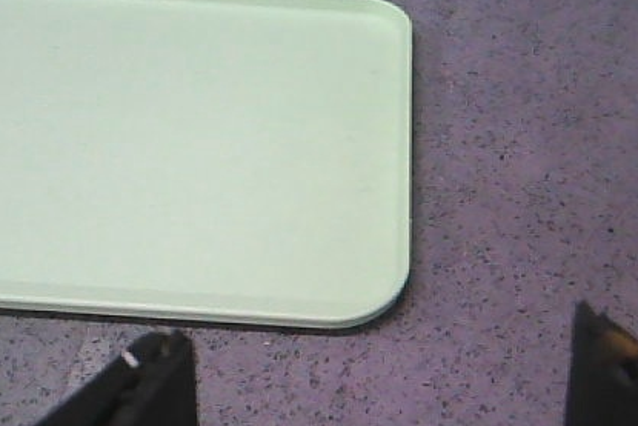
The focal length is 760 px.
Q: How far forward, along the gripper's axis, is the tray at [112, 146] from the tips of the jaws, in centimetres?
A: 27.7 cm.
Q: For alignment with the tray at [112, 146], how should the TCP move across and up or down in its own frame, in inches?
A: Left by 5.3 in, then down by 2.1 in.
